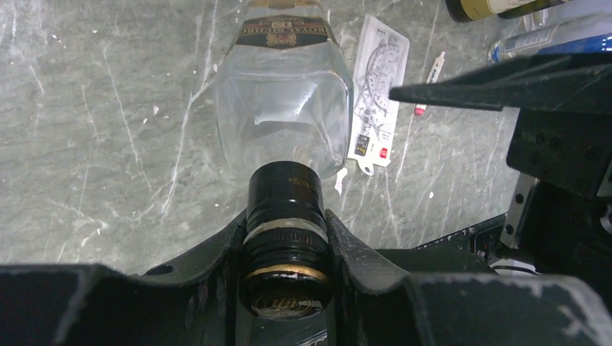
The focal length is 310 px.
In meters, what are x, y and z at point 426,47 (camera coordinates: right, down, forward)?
(0.172, -0.181, 0.440)

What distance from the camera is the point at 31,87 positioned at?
0.738 feet

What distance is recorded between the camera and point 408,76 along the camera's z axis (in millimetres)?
424

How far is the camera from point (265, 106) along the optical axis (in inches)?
5.75

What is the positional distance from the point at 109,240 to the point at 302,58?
0.737 feet

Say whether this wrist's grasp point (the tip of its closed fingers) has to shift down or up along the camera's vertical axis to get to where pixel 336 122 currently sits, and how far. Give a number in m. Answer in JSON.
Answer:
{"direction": "up", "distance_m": 0.043}

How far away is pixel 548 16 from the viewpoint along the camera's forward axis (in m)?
0.595

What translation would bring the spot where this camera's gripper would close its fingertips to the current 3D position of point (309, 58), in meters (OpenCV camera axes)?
(0.008, -0.074, 0.001)

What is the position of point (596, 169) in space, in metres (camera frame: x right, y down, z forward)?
(0.125, -0.002, 0.132)

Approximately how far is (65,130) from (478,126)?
56.0 cm

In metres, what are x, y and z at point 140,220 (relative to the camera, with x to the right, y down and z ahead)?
(-0.143, 0.039, 0.269)

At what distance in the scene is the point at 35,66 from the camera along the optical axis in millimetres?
225

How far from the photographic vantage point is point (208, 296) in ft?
0.239

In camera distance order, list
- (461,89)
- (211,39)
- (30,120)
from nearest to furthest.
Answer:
(461,89), (30,120), (211,39)

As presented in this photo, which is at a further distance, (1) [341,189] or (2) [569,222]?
(1) [341,189]

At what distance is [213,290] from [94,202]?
0.751 ft

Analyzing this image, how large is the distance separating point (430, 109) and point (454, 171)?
0.377 ft

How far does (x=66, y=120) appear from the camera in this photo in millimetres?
237

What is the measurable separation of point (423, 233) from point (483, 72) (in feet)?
1.159

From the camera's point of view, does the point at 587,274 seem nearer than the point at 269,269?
No

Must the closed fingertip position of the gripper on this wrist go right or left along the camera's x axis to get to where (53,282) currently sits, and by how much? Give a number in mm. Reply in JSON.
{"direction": "left", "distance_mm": 22}

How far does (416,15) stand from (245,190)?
33.6 cm

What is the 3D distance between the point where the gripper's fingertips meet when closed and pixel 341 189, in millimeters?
237

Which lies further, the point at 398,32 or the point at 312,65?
the point at 398,32

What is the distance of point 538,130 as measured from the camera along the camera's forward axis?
158 mm

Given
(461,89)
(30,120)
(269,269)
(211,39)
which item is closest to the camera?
(269,269)

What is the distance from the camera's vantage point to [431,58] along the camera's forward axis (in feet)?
1.467
